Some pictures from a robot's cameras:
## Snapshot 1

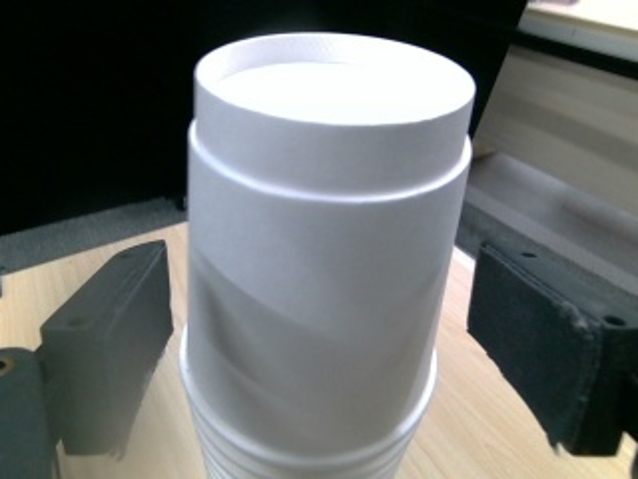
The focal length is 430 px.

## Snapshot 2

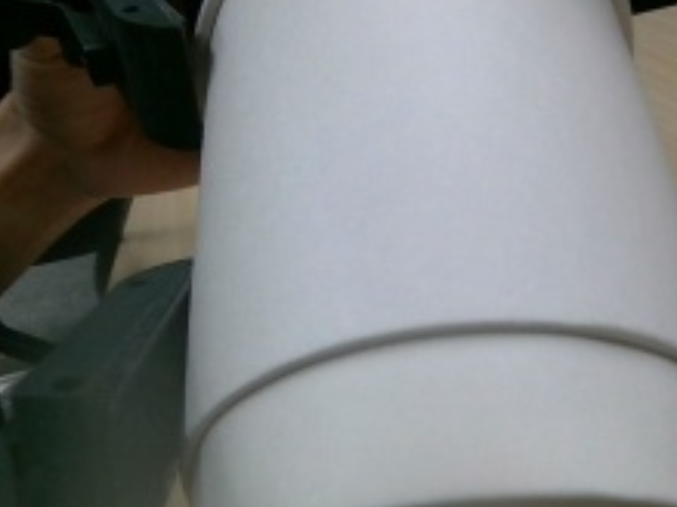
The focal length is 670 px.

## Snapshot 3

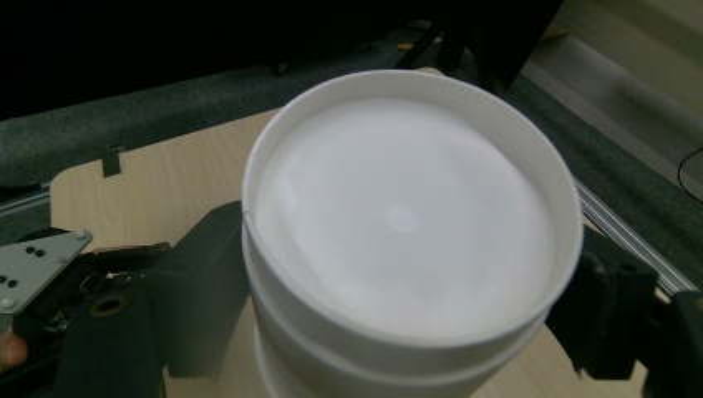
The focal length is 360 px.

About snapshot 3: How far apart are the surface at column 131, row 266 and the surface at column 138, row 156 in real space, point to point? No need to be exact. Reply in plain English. About 258 millimetres.
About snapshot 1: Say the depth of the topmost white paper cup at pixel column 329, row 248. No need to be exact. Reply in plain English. About 86 millimetres from the camera.
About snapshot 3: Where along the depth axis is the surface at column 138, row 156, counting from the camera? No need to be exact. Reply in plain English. 490 millimetres.
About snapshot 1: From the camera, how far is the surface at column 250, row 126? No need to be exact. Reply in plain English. It's about 78 millimetres away.
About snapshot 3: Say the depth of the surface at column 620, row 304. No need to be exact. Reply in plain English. Depth: 68 millimetres.
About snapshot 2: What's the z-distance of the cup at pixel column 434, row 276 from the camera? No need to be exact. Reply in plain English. The depth is 56 millimetres.
